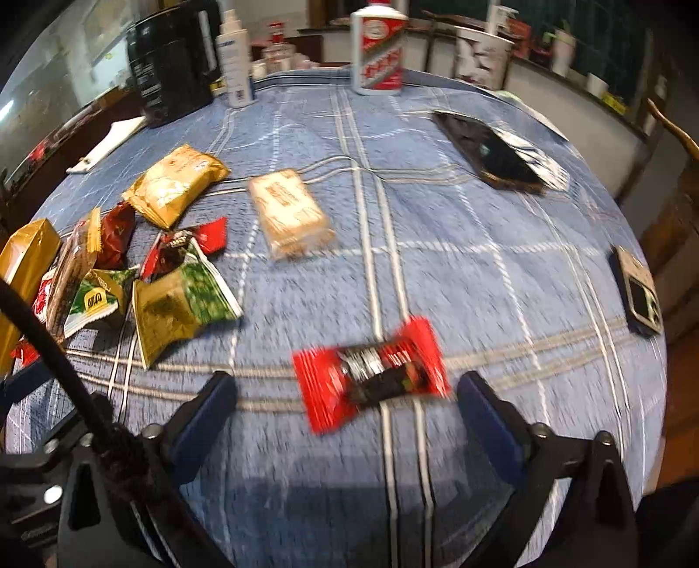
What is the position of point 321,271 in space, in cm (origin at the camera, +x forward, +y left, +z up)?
(14.3, 1.3, 1.3)

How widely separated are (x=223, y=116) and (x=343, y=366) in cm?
37.0

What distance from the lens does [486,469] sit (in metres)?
0.09

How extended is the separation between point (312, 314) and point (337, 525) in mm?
98

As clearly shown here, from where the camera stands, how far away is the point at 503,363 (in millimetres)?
114

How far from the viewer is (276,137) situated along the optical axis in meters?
0.22

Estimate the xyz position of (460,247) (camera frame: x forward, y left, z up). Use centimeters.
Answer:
(15.0, -6.9, 2.9)

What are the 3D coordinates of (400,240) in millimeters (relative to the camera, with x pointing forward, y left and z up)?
(153, -32, 32)

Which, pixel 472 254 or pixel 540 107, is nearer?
pixel 472 254

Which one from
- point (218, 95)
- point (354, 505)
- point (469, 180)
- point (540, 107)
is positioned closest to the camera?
point (354, 505)

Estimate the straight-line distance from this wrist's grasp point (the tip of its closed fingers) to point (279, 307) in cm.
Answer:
4.6

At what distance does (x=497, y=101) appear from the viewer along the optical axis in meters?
0.28

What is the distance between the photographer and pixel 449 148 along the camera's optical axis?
0.22 m

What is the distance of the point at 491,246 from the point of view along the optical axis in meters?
0.15

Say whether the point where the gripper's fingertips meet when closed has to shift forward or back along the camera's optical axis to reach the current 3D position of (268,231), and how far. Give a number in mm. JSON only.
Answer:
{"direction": "forward", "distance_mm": 20}

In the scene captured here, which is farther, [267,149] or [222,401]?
[267,149]

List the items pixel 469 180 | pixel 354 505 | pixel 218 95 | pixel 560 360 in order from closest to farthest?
pixel 354 505 → pixel 560 360 → pixel 469 180 → pixel 218 95

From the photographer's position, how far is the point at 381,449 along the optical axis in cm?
9.6

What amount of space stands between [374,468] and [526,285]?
0.433 feet

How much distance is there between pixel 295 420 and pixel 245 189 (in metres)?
0.17

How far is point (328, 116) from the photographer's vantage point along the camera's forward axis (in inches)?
10.28

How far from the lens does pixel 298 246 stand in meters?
0.15

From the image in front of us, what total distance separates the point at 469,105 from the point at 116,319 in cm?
44.7

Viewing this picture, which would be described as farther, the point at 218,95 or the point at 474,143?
the point at 218,95

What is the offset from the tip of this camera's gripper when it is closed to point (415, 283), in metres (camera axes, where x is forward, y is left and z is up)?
(0.009, -0.035, 0.043)

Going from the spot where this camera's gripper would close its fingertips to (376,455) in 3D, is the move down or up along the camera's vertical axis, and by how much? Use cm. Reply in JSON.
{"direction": "down", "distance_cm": 2.8}
